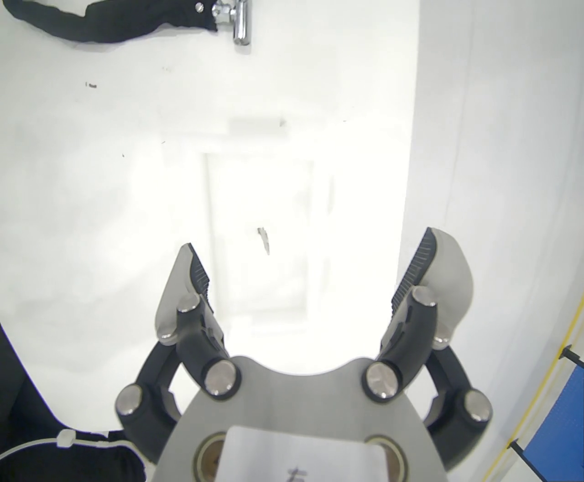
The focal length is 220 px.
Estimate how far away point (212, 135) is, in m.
0.245
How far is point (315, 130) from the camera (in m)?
0.260
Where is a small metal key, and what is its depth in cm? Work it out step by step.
Location: (263, 238)
Edges: (260, 227), (270, 251)
Apparent size = √((270 - 260)² + (251 - 227)²) = 26 px
True size ≈ 3.4 cm
Depth = focal length · true size / apparent size = 220 · 3.4 / 26 = 28.8 cm
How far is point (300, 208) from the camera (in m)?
0.280
